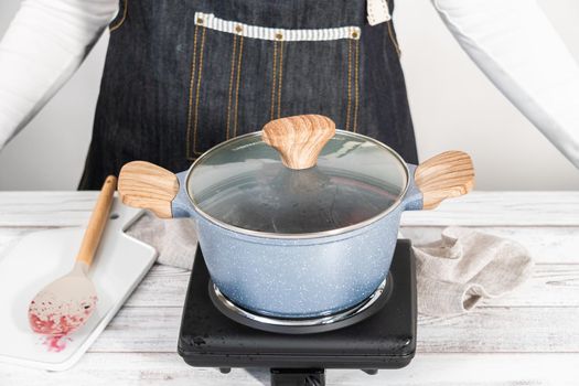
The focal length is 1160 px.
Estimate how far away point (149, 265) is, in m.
1.543
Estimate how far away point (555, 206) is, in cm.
169.5
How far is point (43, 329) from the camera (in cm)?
138.9
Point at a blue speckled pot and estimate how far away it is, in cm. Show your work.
Position in the image: (298, 263)
Opposite edges: (207, 265), (390, 258)
Apparent size = sqrt((390 - 207)^2 + (265 - 258)^2) = 183 px
Physical size ≈ 19.8 cm
Depth = focal length * physical size / apparent size = 1160 * 19.8 / 183 = 125.5 cm
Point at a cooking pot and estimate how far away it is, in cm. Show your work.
Position in the image: (297, 211)
Opposite edges: (128, 204), (472, 184)
Apparent size = sqrt((472 - 128)^2 + (204 - 184)^2) = 345 px
Physical size ≈ 37.5 cm
Depth = focal length * physical size / apparent size = 1160 * 37.5 / 345 = 126.1 cm
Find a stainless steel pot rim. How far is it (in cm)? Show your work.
Position in the image: (301, 234)
Opposite edges: (191, 201), (407, 190)
Apparent size = sqrt((407 - 191)^2 + (201 - 190)^2) = 216 px
Physical size ≈ 22.5 cm
Depth = focal length * physical size / apparent size = 1160 * 22.5 / 216 = 120.8 cm
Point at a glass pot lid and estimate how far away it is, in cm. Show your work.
Position in the image: (297, 179)
Opposite edges: (186, 183), (407, 174)
Apparent size = sqrt((407 - 186)^2 + (183 - 174)^2) = 221 px
Physical size ≈ 24.1 cm
Depth = focal length * physical size / apparent size = 1160 * 24.1 / 221 = 126.5 cm
